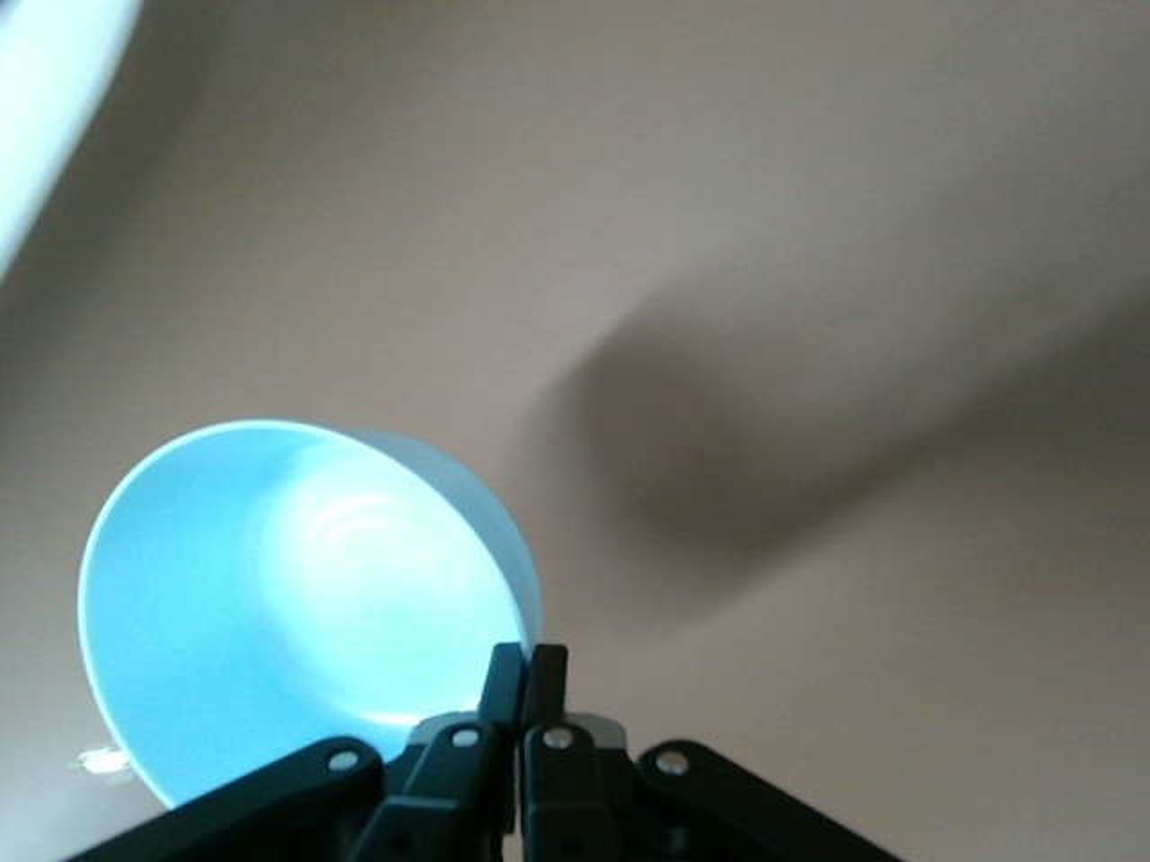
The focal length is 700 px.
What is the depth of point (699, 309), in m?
0.274
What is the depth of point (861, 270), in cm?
24.9
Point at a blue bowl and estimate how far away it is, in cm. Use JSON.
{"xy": [297, 584], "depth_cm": 20.2}
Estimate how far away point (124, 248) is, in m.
0.387
